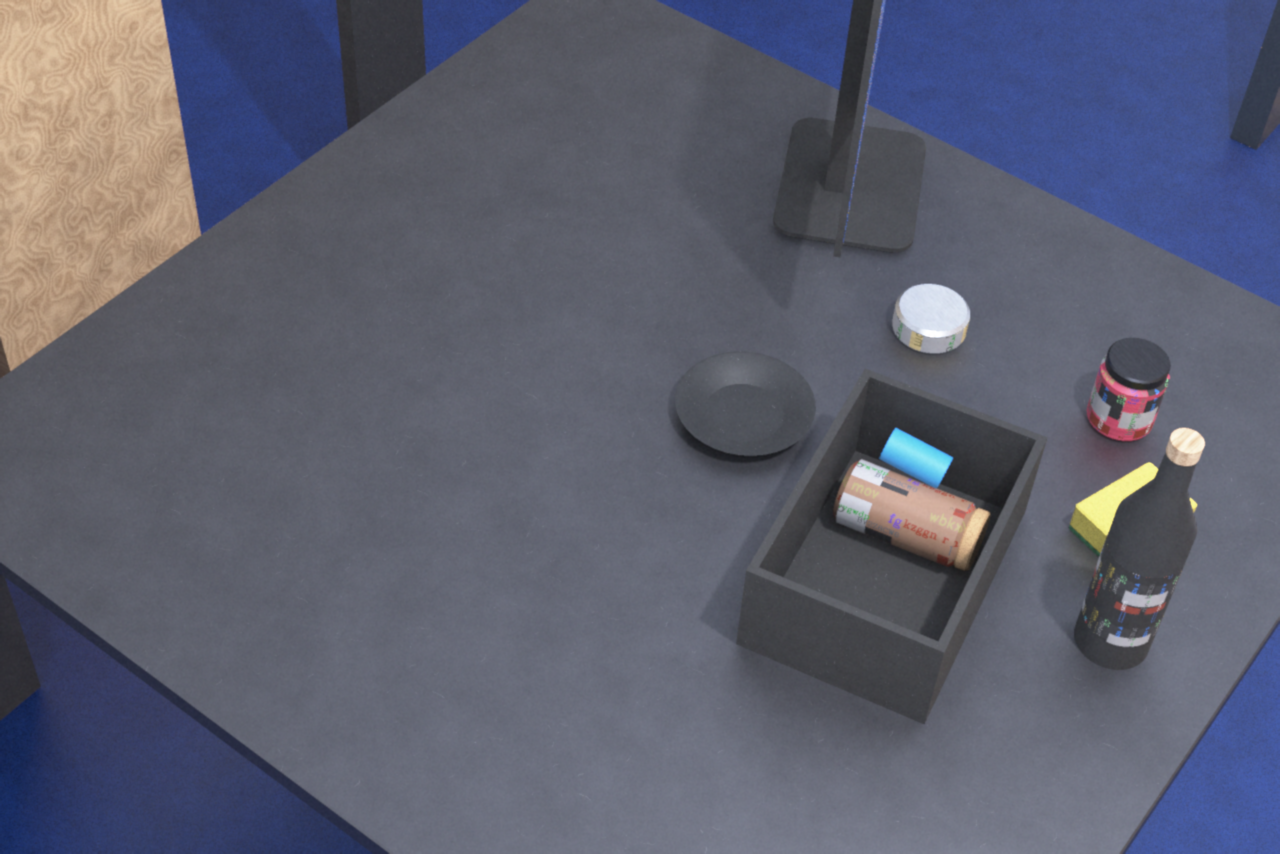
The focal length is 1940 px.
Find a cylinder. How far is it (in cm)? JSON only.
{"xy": [915, 458], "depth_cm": 197.0}
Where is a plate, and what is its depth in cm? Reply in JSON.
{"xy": [745, 403], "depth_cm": 213.4}
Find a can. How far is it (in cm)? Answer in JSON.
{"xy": [931, 318], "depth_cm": 219.1}
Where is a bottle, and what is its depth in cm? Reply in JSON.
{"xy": [1141, 561], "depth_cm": 179.7}
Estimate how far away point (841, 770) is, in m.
1.831
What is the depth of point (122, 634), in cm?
189.9
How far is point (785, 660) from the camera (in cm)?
190.3
